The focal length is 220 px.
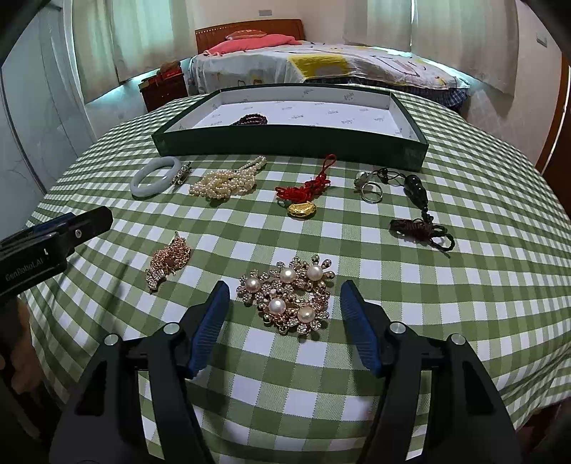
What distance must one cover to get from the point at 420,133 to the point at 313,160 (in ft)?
0.412

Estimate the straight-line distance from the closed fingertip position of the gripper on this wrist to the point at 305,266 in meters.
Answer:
0.018

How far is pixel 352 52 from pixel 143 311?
1.238 metres

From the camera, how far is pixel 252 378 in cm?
9.4

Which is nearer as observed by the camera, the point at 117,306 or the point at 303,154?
the point at 117,306

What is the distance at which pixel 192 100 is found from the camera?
0.452 metres

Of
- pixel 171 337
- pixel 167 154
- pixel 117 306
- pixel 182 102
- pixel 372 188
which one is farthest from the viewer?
pixel 182 102

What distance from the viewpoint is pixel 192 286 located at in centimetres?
13.2

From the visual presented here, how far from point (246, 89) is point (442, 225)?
1.283 ft

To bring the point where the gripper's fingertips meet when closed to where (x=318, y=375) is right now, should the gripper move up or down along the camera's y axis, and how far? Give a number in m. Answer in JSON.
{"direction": "down", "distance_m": 0.037}

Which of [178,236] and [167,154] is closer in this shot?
[178,236]

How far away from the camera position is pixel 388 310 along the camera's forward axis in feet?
0.373

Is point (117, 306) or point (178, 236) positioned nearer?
point (117, 306)

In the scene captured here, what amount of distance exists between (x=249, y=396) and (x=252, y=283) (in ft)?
0.214

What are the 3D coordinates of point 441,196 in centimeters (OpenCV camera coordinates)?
(15.1, -3.3, 17.3)

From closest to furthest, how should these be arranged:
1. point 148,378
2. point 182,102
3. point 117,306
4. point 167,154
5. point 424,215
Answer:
point 148,378 < point 117,306 < point 424,215 < point 167,154 < point 182,102

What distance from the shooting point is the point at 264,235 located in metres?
0.157

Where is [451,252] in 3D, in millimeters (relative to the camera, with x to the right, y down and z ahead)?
(127, 17, 133)

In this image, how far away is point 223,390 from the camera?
0.089 m

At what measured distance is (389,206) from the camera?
168 millimetres

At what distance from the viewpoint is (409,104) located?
341 millimetres

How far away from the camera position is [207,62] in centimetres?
120.7

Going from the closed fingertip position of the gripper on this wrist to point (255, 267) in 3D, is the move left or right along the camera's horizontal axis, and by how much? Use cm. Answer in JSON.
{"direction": "left", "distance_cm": 2.1}

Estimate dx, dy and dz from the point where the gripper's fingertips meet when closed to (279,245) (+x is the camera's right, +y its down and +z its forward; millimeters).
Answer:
(-5, -26, 21)

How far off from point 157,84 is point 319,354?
7.730 feet

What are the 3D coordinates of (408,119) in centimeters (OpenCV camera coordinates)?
(15.9, -14.3, 22.6)

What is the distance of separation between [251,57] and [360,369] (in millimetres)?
971
